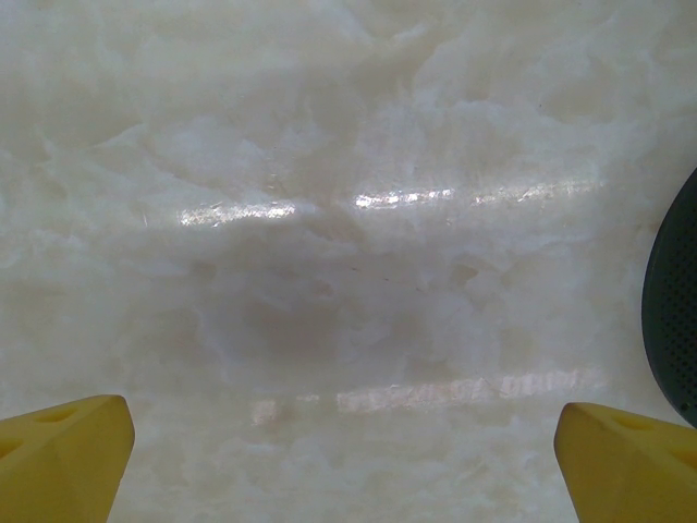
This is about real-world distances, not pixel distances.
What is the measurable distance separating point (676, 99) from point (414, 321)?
0.15 meters

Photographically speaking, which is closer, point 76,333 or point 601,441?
point 601,441

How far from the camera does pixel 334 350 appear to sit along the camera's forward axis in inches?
8.19

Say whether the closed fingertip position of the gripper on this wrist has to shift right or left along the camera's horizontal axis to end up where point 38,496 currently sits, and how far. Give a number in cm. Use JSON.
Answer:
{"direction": "left", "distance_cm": 5.0}

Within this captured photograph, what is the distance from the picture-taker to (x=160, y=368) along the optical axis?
0.21 m

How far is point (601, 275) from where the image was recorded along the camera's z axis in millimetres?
206

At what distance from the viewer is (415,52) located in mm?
181

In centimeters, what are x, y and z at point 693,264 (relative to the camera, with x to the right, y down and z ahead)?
(16.8, 0.0, 20.2)

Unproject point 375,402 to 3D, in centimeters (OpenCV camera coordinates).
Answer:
(1.7, 6.9, 21.5)

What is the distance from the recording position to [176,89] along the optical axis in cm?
18.0

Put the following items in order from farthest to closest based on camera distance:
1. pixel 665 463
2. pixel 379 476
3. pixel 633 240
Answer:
1. pixel 379 476
2. pixel 633 240
3. pixel 665 463

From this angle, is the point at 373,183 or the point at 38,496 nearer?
the point at 38,496

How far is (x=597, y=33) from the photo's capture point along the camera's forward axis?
7.20 inches

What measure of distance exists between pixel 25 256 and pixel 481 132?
0.21 meters

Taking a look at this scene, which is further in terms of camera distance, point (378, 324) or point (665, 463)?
point (378, 324)

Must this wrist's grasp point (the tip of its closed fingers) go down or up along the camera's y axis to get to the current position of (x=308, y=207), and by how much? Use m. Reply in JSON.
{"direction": "up", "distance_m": 0.060}

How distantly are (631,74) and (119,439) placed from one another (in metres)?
0.23

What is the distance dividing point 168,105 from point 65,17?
0.05 meters

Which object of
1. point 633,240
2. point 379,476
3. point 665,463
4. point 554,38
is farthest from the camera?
point 379,476

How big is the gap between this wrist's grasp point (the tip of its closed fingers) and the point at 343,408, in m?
0.13

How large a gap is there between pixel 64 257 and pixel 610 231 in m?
0.25

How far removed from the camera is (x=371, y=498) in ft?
0.74

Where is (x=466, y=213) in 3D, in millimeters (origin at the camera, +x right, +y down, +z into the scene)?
(58, -24, 197)

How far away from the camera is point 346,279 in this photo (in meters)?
0.20

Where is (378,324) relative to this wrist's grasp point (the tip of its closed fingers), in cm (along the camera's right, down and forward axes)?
(1.7, -0.6, 11.2)

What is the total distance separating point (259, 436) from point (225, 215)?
112mm

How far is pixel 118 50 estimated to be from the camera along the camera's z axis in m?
0.18
